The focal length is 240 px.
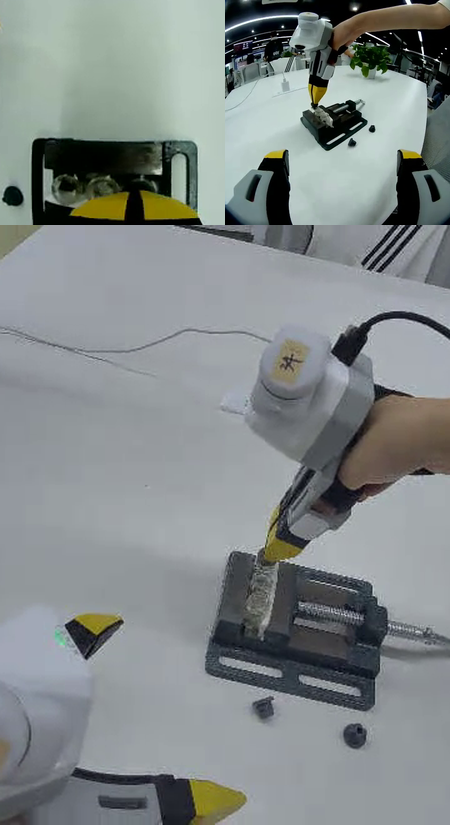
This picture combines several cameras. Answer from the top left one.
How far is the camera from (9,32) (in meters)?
0.231

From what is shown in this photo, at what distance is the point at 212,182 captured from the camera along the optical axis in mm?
181

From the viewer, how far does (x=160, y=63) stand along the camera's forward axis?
20.2cm

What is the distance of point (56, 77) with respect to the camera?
0.214 meters

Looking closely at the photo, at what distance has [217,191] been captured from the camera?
179 millimetres

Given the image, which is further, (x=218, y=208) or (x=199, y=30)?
(x=199, y=30)

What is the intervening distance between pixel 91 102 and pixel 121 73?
0.035 metres

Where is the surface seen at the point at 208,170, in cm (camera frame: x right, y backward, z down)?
(7.7, -18.3, 4.9)

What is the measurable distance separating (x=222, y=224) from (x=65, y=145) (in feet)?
0.466

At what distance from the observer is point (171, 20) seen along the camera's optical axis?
20.6cm

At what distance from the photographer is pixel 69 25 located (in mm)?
221

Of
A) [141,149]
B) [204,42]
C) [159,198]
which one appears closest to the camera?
[159,198]

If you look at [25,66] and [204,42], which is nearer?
[204,42]

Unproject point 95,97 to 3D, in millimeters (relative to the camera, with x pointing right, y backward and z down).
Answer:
(-15, -206, -12)

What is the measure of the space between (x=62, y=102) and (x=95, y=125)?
3.6 cm

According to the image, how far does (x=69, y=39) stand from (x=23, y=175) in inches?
5.23

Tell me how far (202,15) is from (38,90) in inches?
6.64

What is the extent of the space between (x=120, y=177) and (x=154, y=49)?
0.115 meters

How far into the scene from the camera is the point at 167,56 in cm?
20.2

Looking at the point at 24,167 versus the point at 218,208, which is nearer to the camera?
the point at 218,208

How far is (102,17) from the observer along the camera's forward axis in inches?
8.53

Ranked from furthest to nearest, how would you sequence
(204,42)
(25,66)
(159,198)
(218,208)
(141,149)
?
(25,66), (204,42), (218,208), (141,149), (159,198)

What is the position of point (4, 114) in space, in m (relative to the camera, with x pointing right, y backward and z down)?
(-0.104, -0.217, 0.005)
